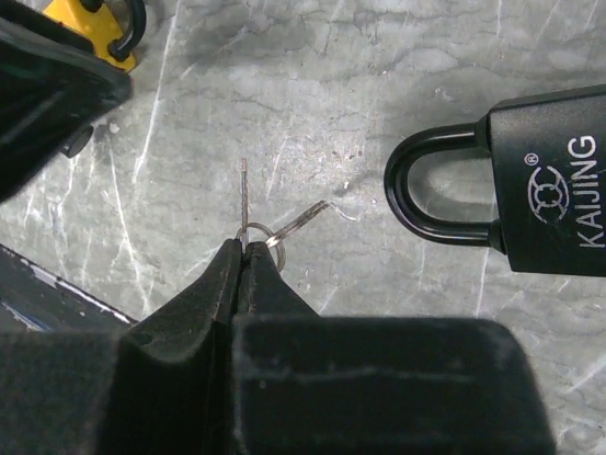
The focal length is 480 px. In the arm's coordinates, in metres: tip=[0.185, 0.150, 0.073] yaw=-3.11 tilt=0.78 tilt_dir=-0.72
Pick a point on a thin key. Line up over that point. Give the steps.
Thin key: pixel (297, 224)
Going straight down, the gripper lands at: (343, 188)
Error right in the picture ≈ -0.023 m
Error up in the picture ≈ -0.022 m
Picture right, in the arm's axes = (cos(yaw), sin(yaw)) = (cos(-3.11), sin(-3.11)) = (-1.000, -0.032)
Picture up, in the arm's axes = (-sin(yaw), cos(yaw)) = (0.032, -1.000)
Move = error right * picture right + error up * picture up = -0.023 * (-1.000, -0.032) + (-0.022) * (0.032, -1.000) = (0.022, 0.023) m
New position = tip + move = (0.185, 0.150) + (0.022, 0.023) = (0.207, 0.173) m
Distance to move = sqrt(0.022^2 + 0.023^2) = 0.032 m
Lined up before the move (within 0.02 m)? 0.032 >= 0.02, so no
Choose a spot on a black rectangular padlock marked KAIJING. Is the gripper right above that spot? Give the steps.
Black rectangular padlock marked KAIJING: pixel (597, 148)
Going straight down, the gripper lands at: (343, 188)
Error right in the picture ≈ 0.082 m
Error up in the picture ≈ 0.037 m
Picture right, in the arm's axes = (cos(yaw), sin(yaw)) = (cos(-3.11), sin(-3.11)) = (-1.000, -0.032)
Picture up, in the arm's axes = (-sin(yaw), cos(yaw)) = (0.032, -1.000)
Move = error right * picture right + error up * picture up = 0.082 * (-1.000, -0.032) + 0.037 * (0.032, -1.000) = (-0.081, -0.040) m
New position = tip + move = (0.185, 0.150) + (-0.081, -0.040) = (0.104, 0.110) m
Distance to move = sqrt((-0.081)^2 + (-0.040)^2) = 0.090 m
Lined up (within 0.02 m)? 0.090 >= 0.02, so no
